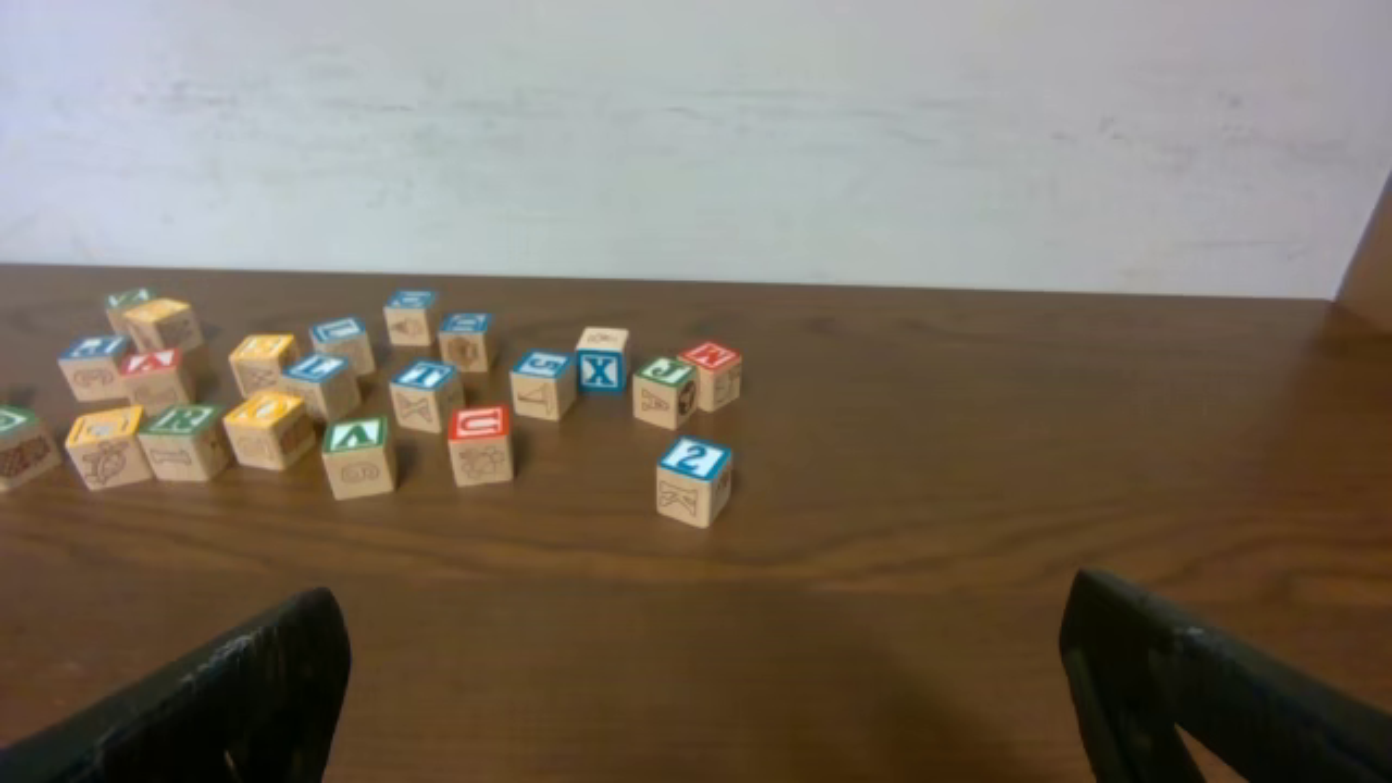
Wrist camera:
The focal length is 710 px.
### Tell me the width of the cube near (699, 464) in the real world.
around 0.037 meters

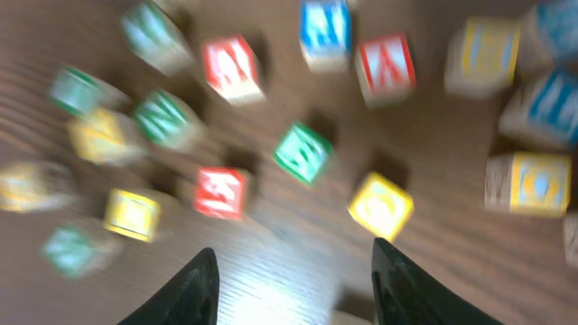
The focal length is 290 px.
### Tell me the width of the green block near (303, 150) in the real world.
around 0.031 meters

